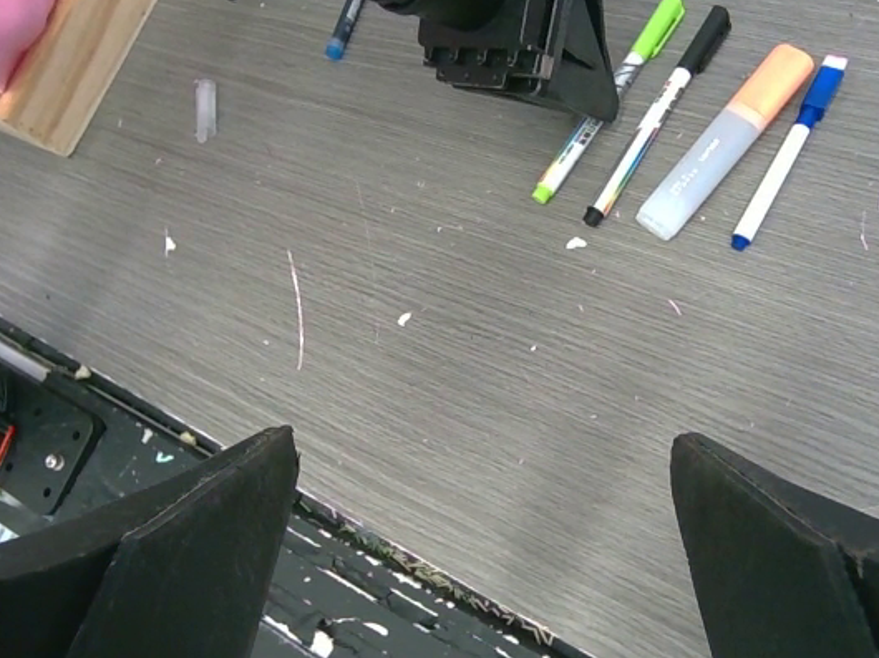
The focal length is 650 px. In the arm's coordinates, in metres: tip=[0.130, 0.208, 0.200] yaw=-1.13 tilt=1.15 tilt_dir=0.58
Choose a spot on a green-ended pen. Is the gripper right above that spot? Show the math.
Green-ended pen: pixel (667, 19)
Where the gripper would land: (599, 496)
Error right in the picture ≈ 0.051 m
Error up in the picture ≈ 0.261 m
Picture right, in the arm's axes = (cos(yaw), sin(yaw)) = (cos(-1.13), sin(-1.13)) = (0.427, -0.904)
Picture up, in the arm's axes = (-sin(yaw), cos(yaw)) = (0.904, 0.427)
Move = error right × picture right + error up × picture up = 0.051 × (0.427, -0.904) + 0.261 × (0.904, 0.427) = (0.258, 0.065) m
Goal = tip + move = (0.130, 0.208) + (0.258, 0.065) = (0.388, 0.273) m
Distance to move = √(0.258² + 0.065²) = 0.266 m
Lined up (within 0.02 m)? 0.266 ≥ 0.02, so no
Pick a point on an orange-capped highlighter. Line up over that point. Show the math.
Orange-capped highlighter: pixel (788, 65)
Where the gripper would land: (599, 496)
Error right in the picture ≈ 0.108 m
Error up in the picture ≈ 0.211 m
Picture right, in the arm's axes = (cos(yaw), sin(yaw)) = (cos(-1.13), sin(-1.13)) = (0.427, -0.904)
Picture up, in the arm's axes = (-sin(yaw), cos(yaw)) = (0.904, 0.427)
Move = error right × picture right + error up × picture up = 0.108 × (0.427, -0.904) + 0.211 × (0.904, 0.427) = (0.237, -0.008) m
Goal = tip + move = (0.130, 0.208) + (0.237, -0.008) = (0.367, 0.200) m
Distance to move = √(0.237² + (-0.008)²) = 0.237 m
Lined up before the move (within 0.02 m)? 0.237 ≥ 0.02, so no
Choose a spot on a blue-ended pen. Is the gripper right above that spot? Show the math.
Blue-ended pen: pixel (825, 85)
Where the gripper would land: (599, 496)
Error right in the picture ≈ 0.124 m
Error up in the picture ≈ 0.199 m
Picture right, in the arm's axes = (cos(yaw), sin(yaw)) = (cos(-1.13), sin(-1.13)) = (0.427, -0.904)
Picture up, in the arm's axes = (-sin(yaw), cos(yaw)) = (0.904, 0.427)
Move = error right × picture right + error up × picture up = 0.124 × (0.427, -0.904) + 0.199 × (0.904, 0.427) = (0.233, -0.027) m
Goal = tip + move = (0.130, 0.208) + (0.233, -0.027) = (0.363, 0.181) m
Distance to move = √(0.233² + (-0.027)²) = 0.235 m
Lined up (within 0.02 m)? 0.235 ≥ 0.02, so no
